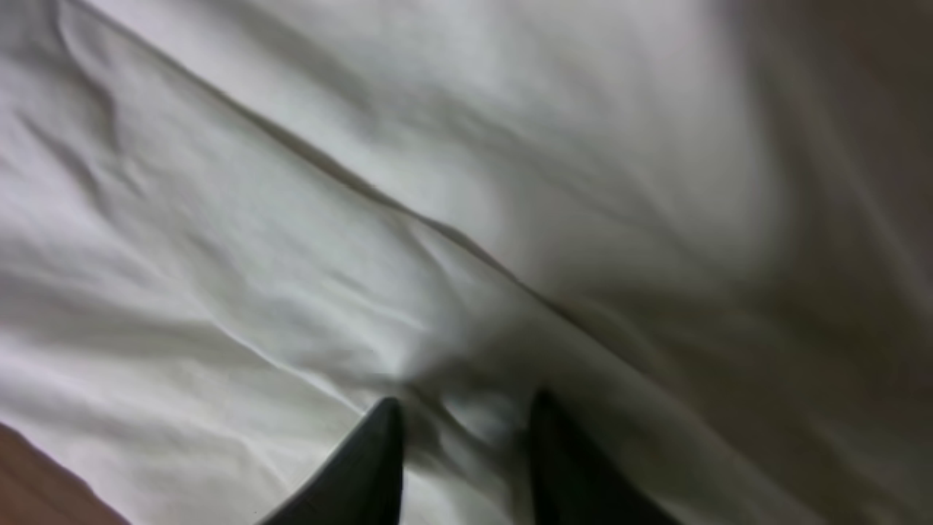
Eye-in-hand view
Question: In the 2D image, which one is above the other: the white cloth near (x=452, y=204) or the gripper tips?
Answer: In the 2D image, the white cloth near (x=452, y=204) is above the gripper tips.

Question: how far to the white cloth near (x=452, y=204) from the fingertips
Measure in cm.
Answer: It measures 4.6 cm.

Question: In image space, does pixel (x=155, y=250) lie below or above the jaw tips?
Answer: Pixel (x=155, y=250) appears above the jaw tips in the frame.

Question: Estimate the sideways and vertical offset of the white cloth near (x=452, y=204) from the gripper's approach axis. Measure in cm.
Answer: Go 0.2 cm to the left and 4.2 cm up.

